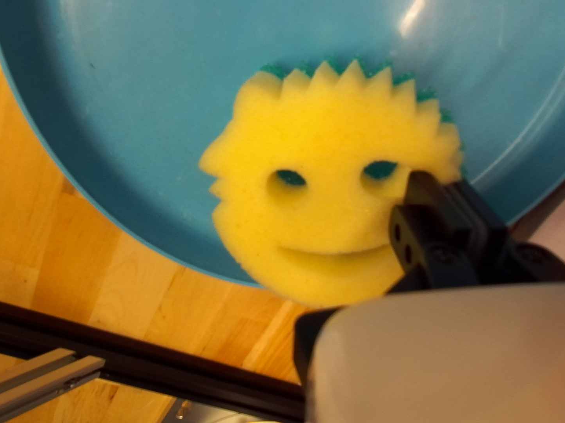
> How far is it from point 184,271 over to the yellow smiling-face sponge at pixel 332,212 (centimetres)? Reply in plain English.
Around 11.8cm.
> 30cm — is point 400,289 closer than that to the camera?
Yes
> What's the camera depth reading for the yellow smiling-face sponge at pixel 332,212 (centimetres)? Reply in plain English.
16.1cm, roughly.
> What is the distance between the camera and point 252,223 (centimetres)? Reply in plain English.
Estimated at 16.6cm.
